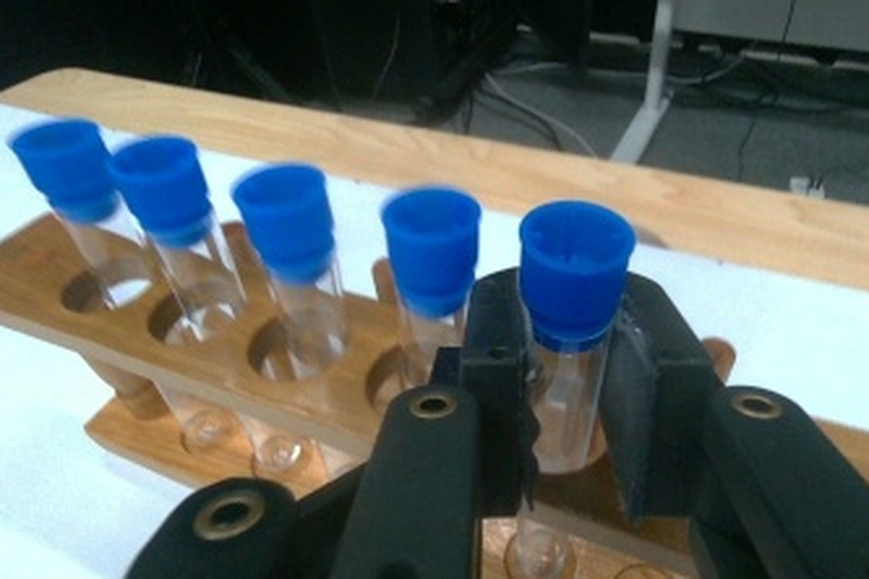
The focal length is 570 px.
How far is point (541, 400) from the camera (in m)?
0.079
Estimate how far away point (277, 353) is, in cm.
13.3
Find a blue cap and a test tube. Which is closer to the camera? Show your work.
Blue cap: at (431, 217), depth ≈ 8.6 cm
Test tube: at (58, 147), depth ≈ 11.8 cm
Depths: 8.6 < 11.8
Answer: blue cap
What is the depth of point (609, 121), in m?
1.638
